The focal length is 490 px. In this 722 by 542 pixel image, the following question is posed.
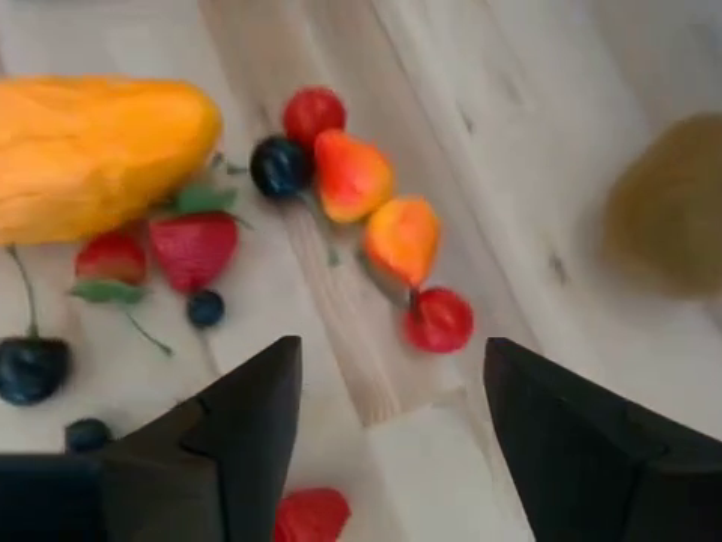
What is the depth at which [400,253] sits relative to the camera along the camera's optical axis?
18.1 cm

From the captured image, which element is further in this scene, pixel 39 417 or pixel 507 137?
pixel 507 137

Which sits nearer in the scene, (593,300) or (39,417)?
(39,417)

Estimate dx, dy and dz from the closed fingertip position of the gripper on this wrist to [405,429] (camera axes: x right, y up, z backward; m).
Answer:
(0.010, -0.043, -0.081)

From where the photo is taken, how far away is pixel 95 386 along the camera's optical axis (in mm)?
182

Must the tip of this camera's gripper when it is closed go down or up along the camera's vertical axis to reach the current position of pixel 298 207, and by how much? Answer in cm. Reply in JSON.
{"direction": "up", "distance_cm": 4.6}

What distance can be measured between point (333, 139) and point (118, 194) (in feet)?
0.260

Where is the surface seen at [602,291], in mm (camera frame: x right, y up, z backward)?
(103, -9, -211)

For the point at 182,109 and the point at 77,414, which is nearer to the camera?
the point at 182,109

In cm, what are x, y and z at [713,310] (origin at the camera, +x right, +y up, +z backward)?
(15.2, -1.7, -21.4)

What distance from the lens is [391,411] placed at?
0.629 ft

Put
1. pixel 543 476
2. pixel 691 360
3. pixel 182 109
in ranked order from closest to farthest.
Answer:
pixel 543 476 → pixel 182 109 → pixel 691 360

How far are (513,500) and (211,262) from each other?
146 mm

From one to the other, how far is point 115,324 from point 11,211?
2.22 inches

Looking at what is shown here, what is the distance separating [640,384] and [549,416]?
6.04 inches

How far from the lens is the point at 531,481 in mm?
86

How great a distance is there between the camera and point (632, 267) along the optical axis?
19.3cm

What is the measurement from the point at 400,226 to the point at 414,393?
6.6 cm

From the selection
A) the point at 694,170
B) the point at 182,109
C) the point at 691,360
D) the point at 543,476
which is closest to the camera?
the point at 543,476

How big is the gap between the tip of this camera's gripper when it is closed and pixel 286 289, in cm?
9.7

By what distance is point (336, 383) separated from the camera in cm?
19.2

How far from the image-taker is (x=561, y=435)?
0.075 meters

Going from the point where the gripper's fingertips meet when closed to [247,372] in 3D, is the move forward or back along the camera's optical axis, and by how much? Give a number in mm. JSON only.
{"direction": "back", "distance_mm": 26}

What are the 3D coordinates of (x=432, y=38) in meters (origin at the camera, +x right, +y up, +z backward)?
(0.033, 0.109, -0.231)

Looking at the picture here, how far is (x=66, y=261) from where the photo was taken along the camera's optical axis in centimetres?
19.1

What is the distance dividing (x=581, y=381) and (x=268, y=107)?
0.177m

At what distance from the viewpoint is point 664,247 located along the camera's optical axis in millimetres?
178
